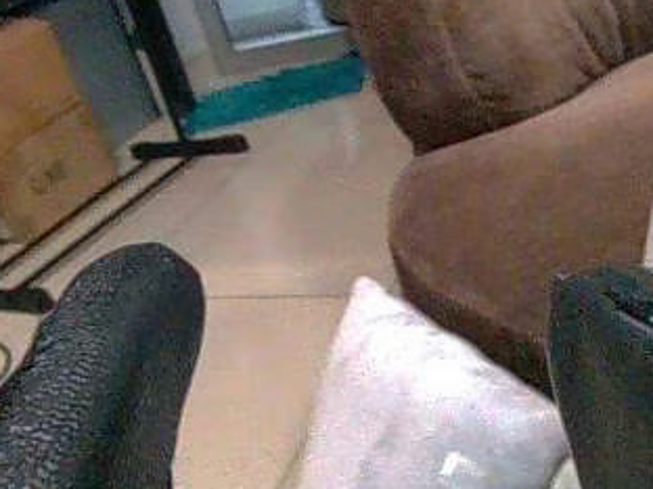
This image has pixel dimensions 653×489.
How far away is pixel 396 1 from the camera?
0.693 m

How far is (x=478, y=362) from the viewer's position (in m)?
0.522

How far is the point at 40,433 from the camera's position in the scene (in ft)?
0.214

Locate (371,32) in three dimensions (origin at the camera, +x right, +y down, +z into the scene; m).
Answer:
(0.039, -0.178, 0.715)

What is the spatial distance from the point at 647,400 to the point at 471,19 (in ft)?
2.155

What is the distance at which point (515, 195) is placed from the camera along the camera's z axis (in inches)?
23.54

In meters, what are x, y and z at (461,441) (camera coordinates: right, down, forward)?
(0.075, 0.108, 0.473)

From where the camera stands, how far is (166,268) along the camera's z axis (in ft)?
0.316

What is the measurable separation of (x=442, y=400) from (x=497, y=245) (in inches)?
5.09

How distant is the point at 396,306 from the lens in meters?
0.626

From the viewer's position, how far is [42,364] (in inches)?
2.82

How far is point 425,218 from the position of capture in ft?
2.144

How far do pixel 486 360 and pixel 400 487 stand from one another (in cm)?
11.1

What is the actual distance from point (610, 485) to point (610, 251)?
1.483 feet

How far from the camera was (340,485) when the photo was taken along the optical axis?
1.806ft

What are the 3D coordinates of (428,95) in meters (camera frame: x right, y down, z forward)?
(0.087, -0.126, 0.722)

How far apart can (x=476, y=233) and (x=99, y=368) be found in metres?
0.541
